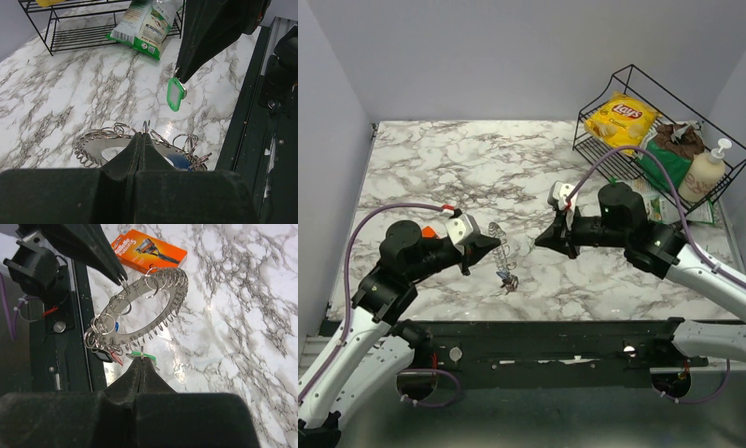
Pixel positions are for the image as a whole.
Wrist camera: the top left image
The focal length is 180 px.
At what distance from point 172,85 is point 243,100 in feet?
1.14

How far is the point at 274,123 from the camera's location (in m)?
0.43

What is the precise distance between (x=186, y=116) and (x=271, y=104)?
21.5 cm

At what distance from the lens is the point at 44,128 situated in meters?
0.45

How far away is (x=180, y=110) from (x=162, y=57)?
0.648ft

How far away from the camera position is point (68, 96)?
49.6 centimetres

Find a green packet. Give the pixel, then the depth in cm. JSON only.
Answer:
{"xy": [149, 21], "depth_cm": 51.3}

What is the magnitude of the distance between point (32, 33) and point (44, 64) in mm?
176

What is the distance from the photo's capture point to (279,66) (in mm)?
448

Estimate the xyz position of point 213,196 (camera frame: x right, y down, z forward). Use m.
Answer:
(0.011, 0.014, 0.030)

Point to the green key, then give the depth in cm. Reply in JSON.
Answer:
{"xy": [174, 94], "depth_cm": 20.2}

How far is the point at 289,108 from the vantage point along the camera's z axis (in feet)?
1.46

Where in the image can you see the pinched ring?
(145, 127)

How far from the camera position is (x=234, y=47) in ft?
1.89

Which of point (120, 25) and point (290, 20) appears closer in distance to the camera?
point (120, 25)

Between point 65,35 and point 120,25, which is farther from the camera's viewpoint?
point 65,35

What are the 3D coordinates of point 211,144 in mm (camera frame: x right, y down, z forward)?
(139, 69, 409)

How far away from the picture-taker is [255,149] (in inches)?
15.80

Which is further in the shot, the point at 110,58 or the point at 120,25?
the point at 110,58

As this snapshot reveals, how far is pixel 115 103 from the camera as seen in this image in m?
0.48
